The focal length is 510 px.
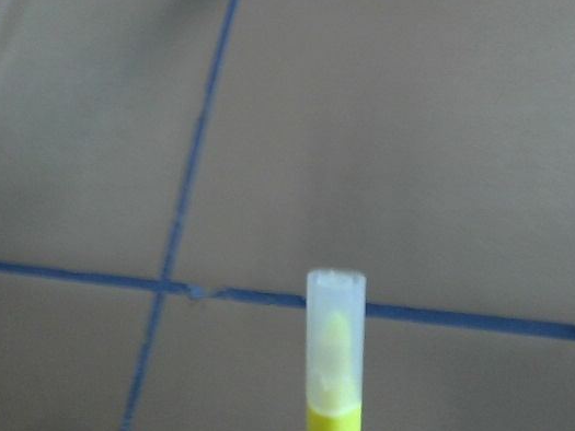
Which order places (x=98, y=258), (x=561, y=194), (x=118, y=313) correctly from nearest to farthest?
1. (x=561, y=194)
2. (x=118, y=313)
3. (x=98, y=258)

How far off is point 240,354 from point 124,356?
10.2cm

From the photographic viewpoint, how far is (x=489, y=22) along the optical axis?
0.42 m

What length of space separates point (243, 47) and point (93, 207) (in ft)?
0.71

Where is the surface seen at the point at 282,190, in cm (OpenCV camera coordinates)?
(-0.5, -2.1, 42.5)

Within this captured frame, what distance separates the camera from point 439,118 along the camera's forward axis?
403 millimetres

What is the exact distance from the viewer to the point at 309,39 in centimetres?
48.1

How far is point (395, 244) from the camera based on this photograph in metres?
0.37

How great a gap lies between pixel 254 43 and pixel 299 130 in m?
0.12

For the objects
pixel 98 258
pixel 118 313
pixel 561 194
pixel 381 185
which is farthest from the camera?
pixel 98 258

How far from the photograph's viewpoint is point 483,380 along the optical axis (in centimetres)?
32.1

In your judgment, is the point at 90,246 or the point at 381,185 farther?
the point at 90,246

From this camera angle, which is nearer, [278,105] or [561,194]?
[561,194]

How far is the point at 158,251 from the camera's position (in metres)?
0.44

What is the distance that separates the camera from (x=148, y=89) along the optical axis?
527 mm

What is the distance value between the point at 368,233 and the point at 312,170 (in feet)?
0.25

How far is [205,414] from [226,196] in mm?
175

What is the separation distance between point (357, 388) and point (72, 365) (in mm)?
360

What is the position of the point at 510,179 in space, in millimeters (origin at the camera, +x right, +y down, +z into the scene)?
(161, -26, 365)

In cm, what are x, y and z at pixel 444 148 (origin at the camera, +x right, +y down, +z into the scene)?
(12.2, -5.2, 39.2)

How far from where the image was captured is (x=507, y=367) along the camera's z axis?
0.32 metres

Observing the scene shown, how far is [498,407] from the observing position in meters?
0.31
